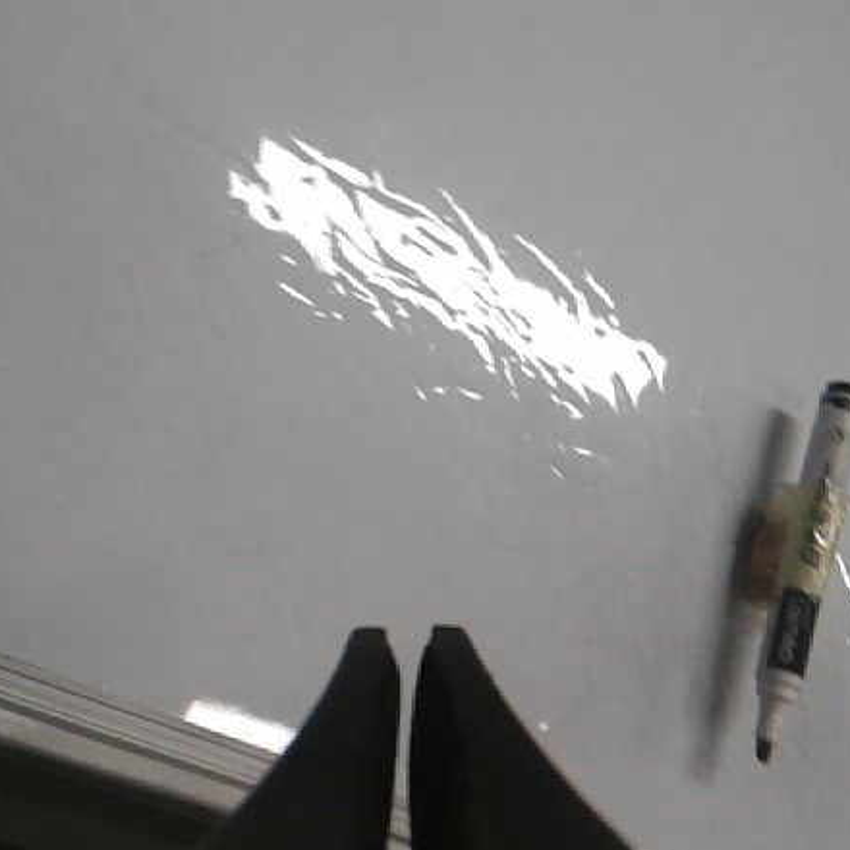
Robot self-check: advance 40 cm in gripper direction; still short of the marker at (818, 507)?
No.

Should the TCP slide left or right to align with the marker at (818, 507)?
Right.

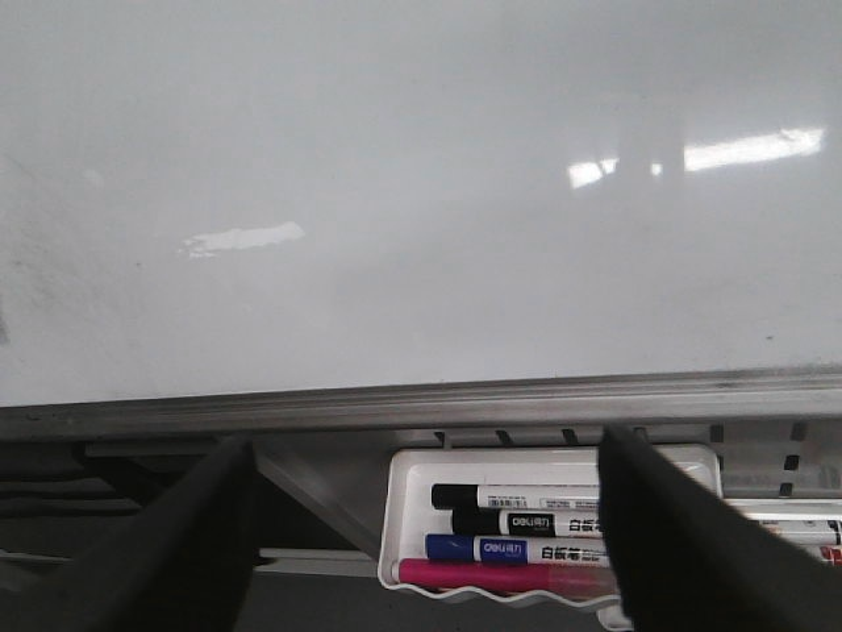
Robot self-check: advance 9.5 cm in gripper direction; still short of the marker at (569, 552)?
Yes.

Should the TCP slide left or right to align with the marker at (569, 552)?
Right.

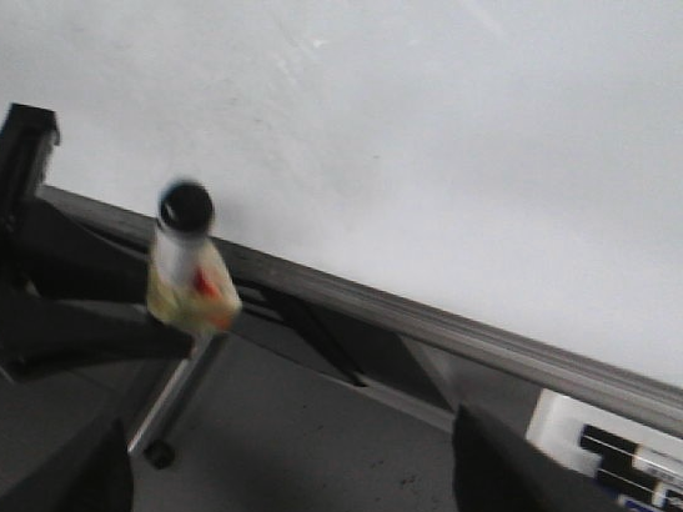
Robot self-check: advance 40 cm in gripper direction; still short of the marker at (601, 442)?
No.

Should the TCP slide left or right to align with the marker at (601, 442)?
Right.

